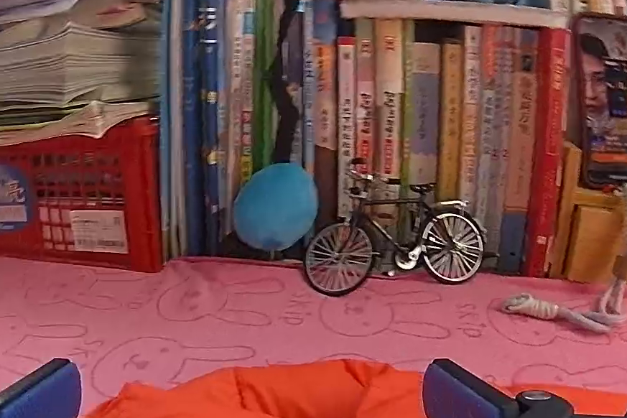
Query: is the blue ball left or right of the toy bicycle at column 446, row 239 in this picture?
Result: left
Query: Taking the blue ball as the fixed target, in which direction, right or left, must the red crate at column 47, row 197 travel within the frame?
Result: right
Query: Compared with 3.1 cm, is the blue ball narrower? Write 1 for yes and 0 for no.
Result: 0
